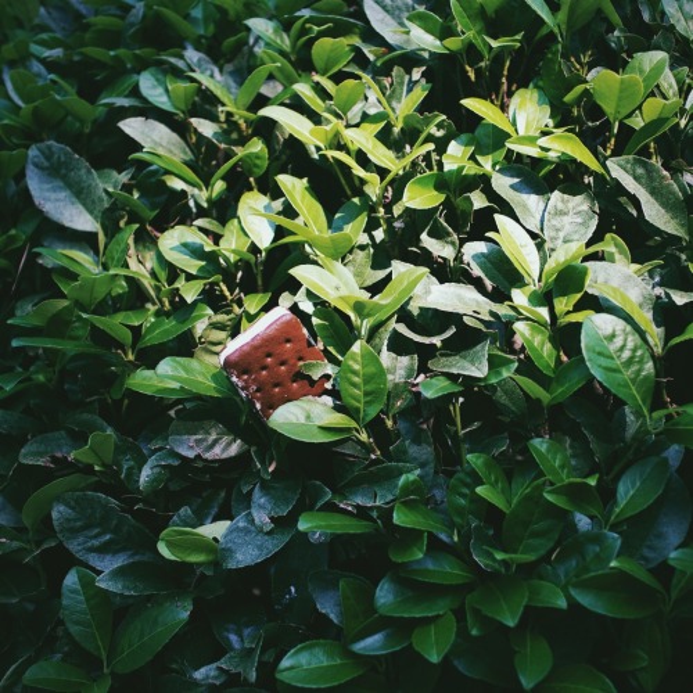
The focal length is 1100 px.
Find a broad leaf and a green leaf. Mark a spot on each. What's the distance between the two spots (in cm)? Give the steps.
Broad leaf: at (618, 359), depth ≈ 58.3 cm
Green leaf: at (100, 531), depth ≈ 66.0 cm
Gap across the image ≈ 30.9 cm
Depth gap = 66.0 - 58.3 = 7.7 cm
Straight-line distance = sqrt(gap across the image^2 + depth gap^2) = sqrt(30.9^2 + 7.7^2) = 31.8 cm
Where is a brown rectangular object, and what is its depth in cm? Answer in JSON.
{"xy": [272, 362], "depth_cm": 62.7}
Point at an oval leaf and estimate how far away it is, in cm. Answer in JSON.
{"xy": [65, 186], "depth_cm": 79.9}
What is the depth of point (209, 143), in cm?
80.4
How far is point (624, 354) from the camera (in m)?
0.58
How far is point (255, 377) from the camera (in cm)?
62.4
